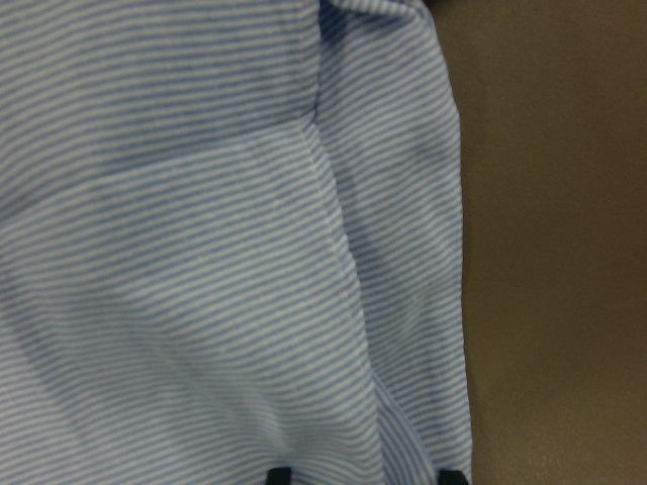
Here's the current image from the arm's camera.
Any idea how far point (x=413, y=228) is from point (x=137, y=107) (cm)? Best guess: 8.6 centimeters.
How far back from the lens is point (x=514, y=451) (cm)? Depth: 15.8 centimeters.
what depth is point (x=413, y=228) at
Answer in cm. About 14.7 centimeters.
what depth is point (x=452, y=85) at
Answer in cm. Maybe 14.5 centimeters.
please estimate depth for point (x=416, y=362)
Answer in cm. 15.3 centimeters.
